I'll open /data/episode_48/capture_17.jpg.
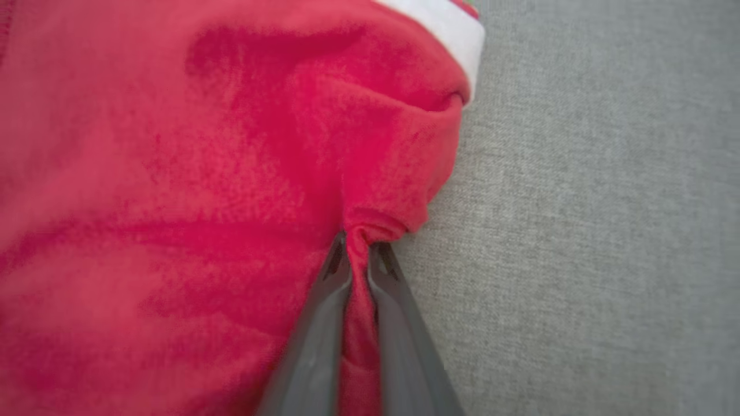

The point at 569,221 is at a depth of 3.7 in.
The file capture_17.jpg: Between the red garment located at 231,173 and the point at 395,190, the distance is 2.1 in.
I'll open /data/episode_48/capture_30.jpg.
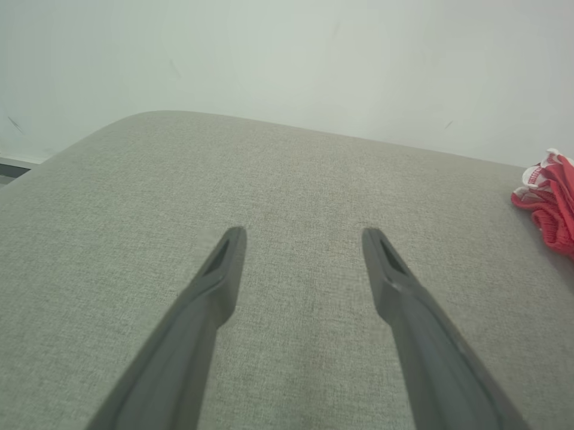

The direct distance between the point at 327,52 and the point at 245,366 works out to 21.7 in.
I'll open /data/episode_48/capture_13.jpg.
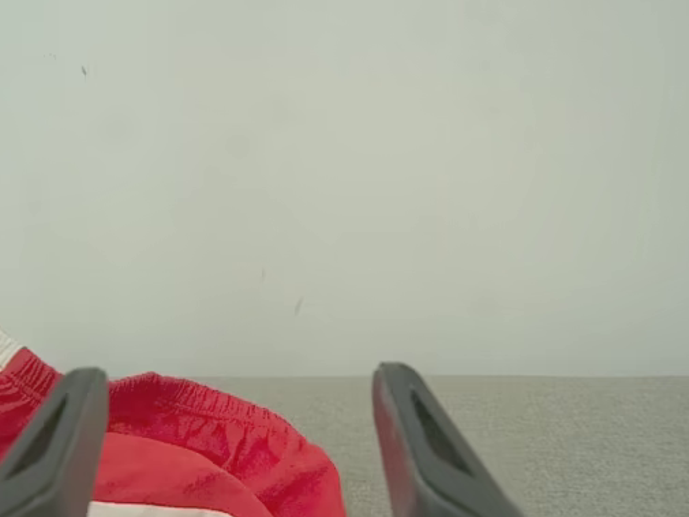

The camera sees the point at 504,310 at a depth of 26.0 in.
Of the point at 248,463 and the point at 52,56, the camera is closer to the point at 248,463.
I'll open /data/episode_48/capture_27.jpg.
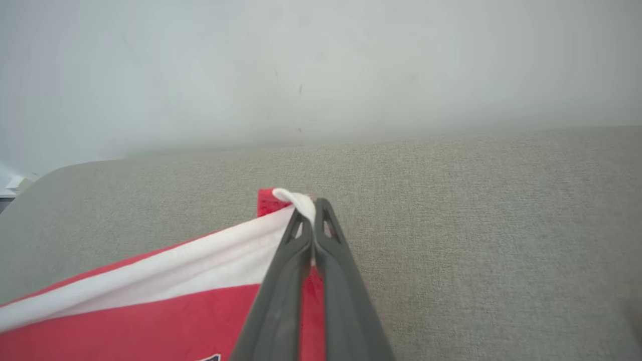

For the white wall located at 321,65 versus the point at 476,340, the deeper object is the white wall located at 321,65.
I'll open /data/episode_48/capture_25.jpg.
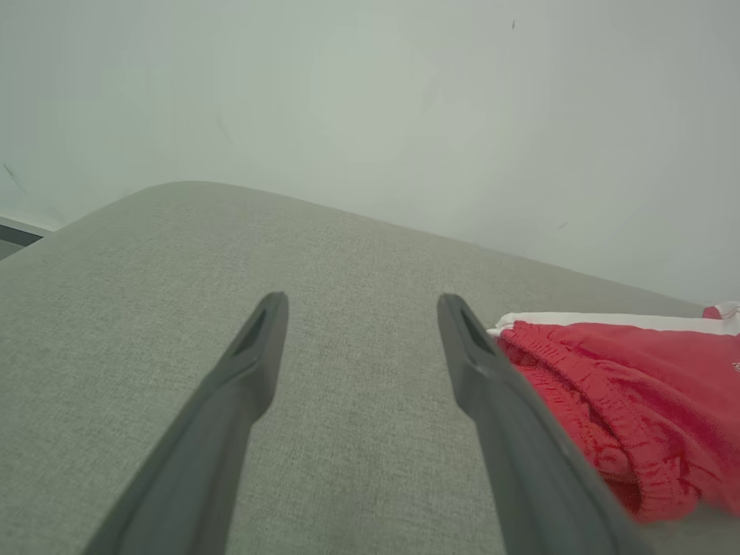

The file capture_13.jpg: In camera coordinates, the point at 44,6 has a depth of 24.2 in.
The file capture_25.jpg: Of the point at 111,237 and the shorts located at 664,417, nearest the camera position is the shorts located at 664,417.
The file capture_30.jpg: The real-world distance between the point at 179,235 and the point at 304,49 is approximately 18.4 in.
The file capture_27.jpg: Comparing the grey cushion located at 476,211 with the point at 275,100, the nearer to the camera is the grey cushion located at 476,211.
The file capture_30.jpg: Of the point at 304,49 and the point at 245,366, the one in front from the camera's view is the point at 245,366.
